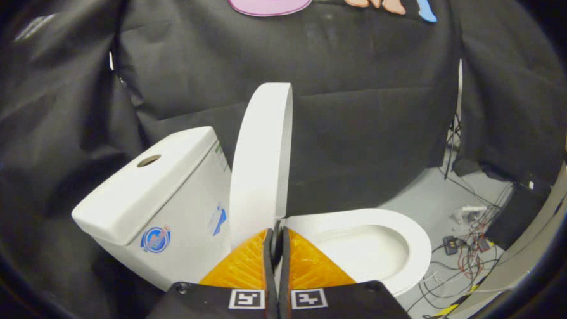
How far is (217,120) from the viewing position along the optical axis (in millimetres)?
644

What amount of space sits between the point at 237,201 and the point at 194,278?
0.258 m

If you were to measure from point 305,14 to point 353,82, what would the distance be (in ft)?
1.084

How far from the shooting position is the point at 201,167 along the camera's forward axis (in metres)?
0.364

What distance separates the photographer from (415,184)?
3.786 feet

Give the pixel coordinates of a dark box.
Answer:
[514,215]

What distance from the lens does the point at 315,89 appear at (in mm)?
665

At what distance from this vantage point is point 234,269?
0.090 m

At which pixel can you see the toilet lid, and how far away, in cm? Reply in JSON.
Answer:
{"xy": [260, 158], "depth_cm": 13.1}

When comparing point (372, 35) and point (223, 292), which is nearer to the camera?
point (223, 292)

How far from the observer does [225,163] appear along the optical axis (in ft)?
1.635

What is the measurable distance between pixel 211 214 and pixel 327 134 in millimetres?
530

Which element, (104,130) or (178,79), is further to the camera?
(178,79)

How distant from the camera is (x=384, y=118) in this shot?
0.778 m

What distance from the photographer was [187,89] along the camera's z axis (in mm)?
567

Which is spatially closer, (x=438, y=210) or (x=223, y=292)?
(x=223, y=292)

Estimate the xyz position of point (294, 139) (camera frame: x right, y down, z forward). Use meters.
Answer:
(0.038, -0.079, 0.731)

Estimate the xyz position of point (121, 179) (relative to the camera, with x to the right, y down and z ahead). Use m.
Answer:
(-0.253, 0.038, 0.251)

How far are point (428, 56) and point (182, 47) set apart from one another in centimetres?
104.4
